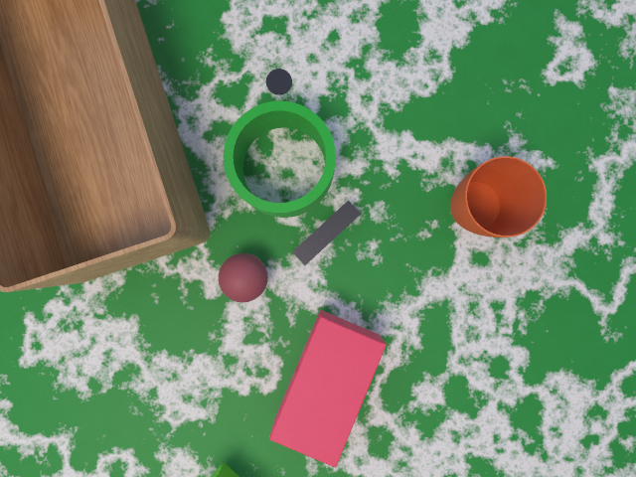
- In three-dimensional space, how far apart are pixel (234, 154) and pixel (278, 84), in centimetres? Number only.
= 9.2
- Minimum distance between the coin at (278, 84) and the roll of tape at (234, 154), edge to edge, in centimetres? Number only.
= 2.3
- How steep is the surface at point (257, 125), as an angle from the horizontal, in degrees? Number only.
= 90
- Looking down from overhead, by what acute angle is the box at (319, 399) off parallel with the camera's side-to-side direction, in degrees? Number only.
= 67
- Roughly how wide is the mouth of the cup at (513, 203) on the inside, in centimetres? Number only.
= 6.0
